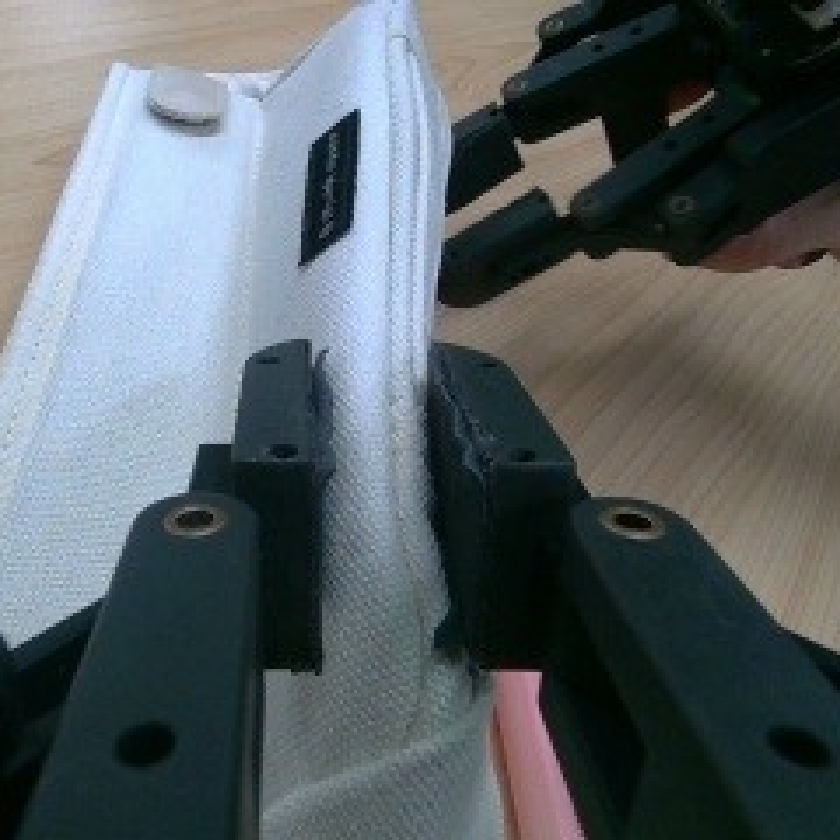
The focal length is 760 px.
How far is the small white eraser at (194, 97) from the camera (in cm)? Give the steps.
True span ~ 2.6 cm
Opposite edges: (148, 86), (226, 106)
Span in pixels = sqrt((226 - 148)**2 + (106 - 86)**2) = 81 px
Depth = focal length * true span / span in pixels = 760 * 2.6 / 81 = 24.4 cm
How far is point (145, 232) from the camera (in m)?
0.218
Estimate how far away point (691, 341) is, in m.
0.303
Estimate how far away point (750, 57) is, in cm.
18.1
